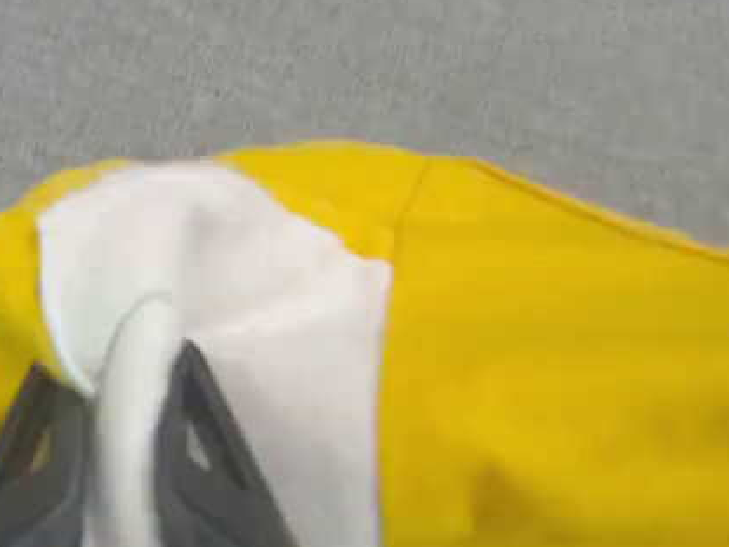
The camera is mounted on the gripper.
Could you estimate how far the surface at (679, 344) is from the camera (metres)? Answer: 0.140 m
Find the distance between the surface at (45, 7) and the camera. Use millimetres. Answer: 173 mm
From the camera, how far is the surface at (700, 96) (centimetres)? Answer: 21.1 cm
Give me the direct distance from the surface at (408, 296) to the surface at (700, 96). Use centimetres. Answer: 10.5 cm
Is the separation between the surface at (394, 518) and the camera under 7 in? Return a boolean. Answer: True
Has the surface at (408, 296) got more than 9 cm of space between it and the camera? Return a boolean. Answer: True
